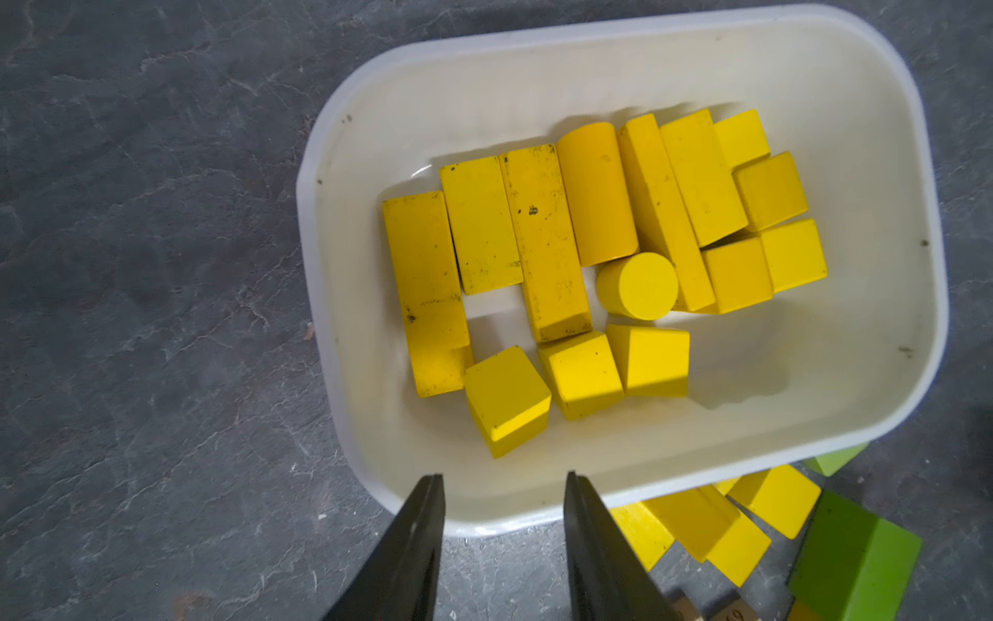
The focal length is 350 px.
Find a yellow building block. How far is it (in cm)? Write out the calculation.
Location: (487, 255)
Endpoints: (451, 231), (510, 219)
Span in pixels = sqrt((510 - 451)^2 + (231 - 219)^2) = 60 px
True span: about 2.9 cm
Depth = focal length * true span / span in pixels = 350 * 2.9 / 60 = 16.9 cm
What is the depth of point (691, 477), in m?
0.128
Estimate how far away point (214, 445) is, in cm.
17.3
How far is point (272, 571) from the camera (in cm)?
17.5
